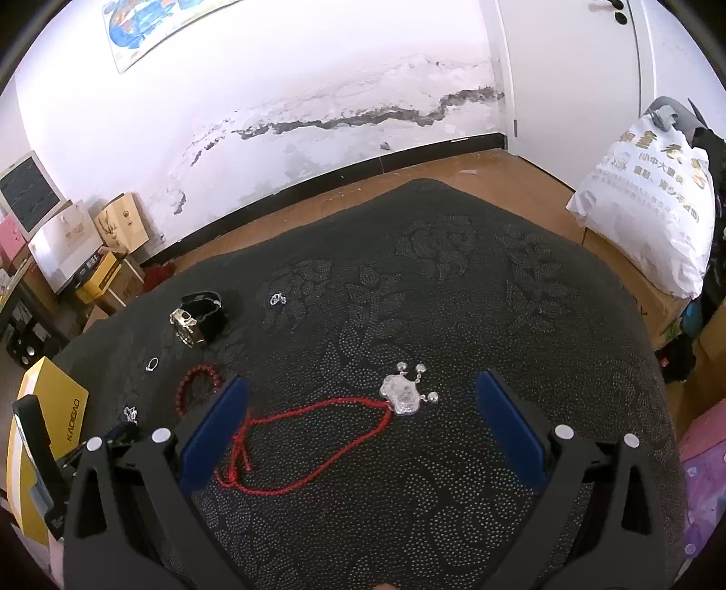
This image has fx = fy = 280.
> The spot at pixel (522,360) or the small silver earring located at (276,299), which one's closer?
spot at pixel (522,360)
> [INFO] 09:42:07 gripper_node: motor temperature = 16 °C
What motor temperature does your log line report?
The log line reports a motor temperature of 16 °C.
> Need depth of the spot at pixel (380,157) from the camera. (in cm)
138.2
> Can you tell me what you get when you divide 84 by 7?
84 divided by 7 is 12.
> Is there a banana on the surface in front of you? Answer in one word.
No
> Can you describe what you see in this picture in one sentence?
A gripper is held over a dark patterned cloth with a few pieces of jewellery and a watch laid out on it, in a room with a cracked white wall, a door, boxes and bags.
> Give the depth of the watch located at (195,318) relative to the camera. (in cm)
25.2
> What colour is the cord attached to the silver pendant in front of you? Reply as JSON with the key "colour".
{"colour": "red"}
